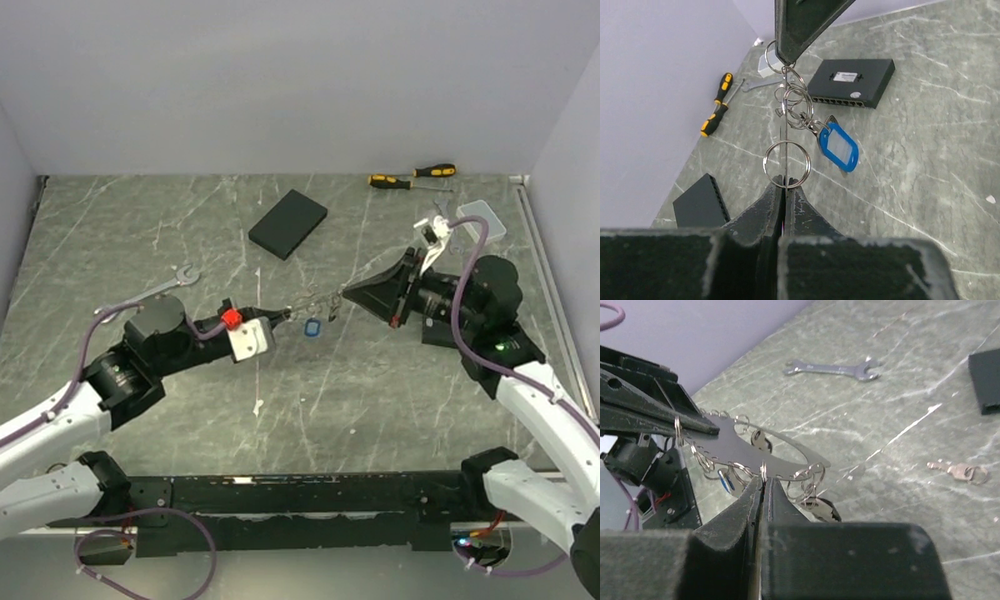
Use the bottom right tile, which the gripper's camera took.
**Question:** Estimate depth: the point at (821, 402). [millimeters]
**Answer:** Around 544 millimeters

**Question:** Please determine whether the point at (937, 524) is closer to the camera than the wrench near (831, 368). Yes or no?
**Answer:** Yes

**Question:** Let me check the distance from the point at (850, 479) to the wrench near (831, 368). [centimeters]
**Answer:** Around 26.3 centimeters

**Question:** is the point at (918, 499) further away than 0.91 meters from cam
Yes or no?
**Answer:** No

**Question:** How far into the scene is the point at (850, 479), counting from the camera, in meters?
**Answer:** Around 0.429 meters

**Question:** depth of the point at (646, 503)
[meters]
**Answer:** Around 0.584 meters

